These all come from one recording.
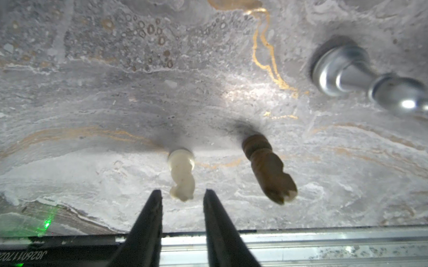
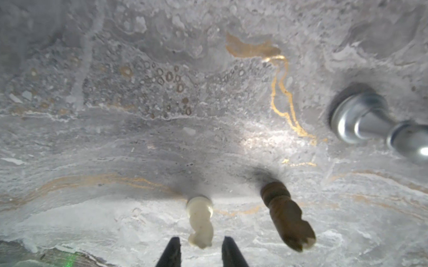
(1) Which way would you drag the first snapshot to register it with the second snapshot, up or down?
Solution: down
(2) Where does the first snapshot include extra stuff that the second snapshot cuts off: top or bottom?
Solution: bottom
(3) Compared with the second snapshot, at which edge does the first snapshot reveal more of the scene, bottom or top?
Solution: bottom
